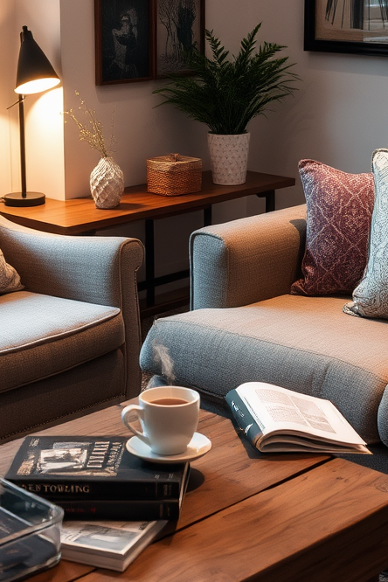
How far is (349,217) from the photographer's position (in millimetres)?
2970

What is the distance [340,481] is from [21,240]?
1708 millimetres

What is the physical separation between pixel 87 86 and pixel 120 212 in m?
0.56

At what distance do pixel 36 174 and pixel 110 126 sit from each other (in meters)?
0.34

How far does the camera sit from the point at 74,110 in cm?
389

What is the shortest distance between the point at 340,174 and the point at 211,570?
1.71 m

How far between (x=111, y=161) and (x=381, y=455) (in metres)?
1.80

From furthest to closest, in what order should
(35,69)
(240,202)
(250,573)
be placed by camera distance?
(240,202), (35,69), (250,573)

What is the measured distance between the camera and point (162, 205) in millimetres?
3800

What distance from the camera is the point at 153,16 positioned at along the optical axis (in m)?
4.06

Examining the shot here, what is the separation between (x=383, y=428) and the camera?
237 cm

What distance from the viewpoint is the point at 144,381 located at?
308 centimetres

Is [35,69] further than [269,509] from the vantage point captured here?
Yes

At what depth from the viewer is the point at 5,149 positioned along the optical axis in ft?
13.3

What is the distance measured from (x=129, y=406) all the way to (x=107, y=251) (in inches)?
46.3

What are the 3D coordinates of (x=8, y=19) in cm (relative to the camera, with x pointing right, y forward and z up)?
(-71, 392, 103)

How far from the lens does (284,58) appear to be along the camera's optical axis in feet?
13.8

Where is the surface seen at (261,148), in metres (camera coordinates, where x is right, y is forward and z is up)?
(0.30, 4.60, 0.62)

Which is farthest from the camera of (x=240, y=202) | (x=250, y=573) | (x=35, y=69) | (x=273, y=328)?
(x=240, y=202)

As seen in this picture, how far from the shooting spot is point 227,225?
118 inches

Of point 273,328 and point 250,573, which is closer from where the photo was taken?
point 250,573

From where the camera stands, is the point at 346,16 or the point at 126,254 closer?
the point at 126,254

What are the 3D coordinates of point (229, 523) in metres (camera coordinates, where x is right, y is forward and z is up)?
(0.06, 1.74, -0.37)
